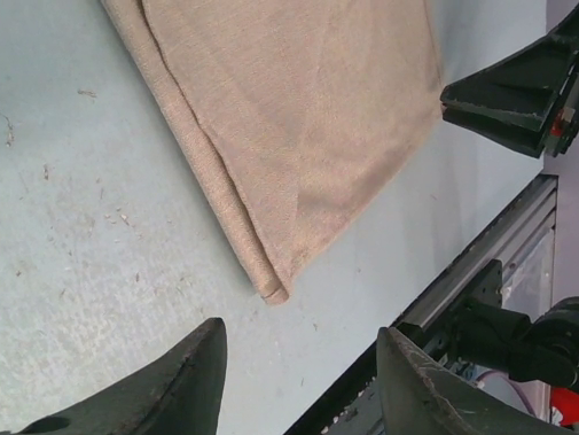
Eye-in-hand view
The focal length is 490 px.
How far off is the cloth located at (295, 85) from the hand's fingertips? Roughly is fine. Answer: 18 centimeters
